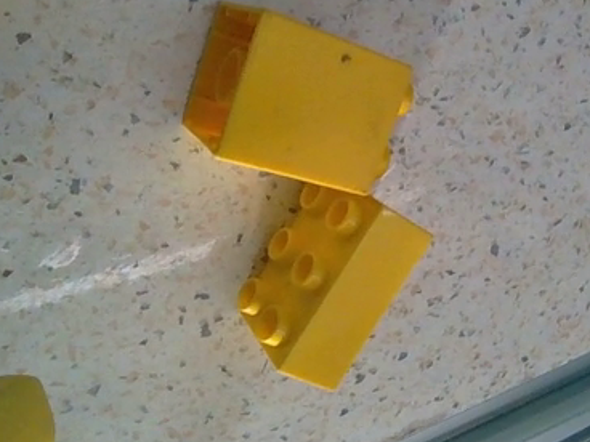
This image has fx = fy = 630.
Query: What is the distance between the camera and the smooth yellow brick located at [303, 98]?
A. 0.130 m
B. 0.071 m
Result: A. 0.130 m
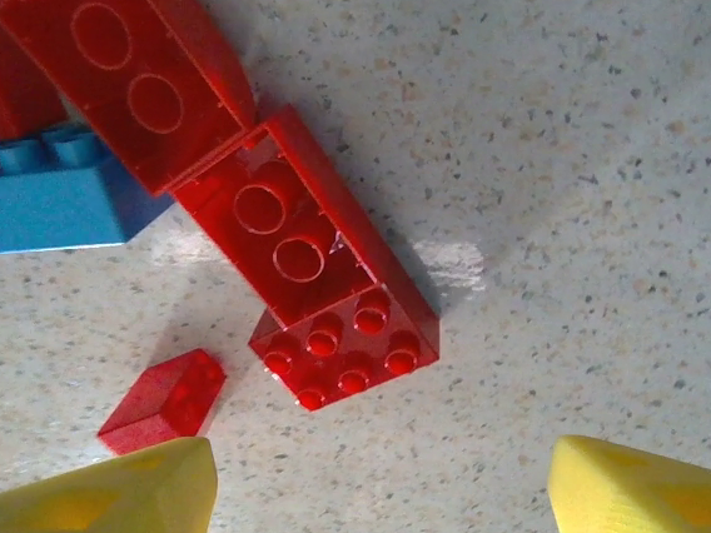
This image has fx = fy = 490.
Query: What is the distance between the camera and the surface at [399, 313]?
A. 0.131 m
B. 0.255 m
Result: A. 0.131 m
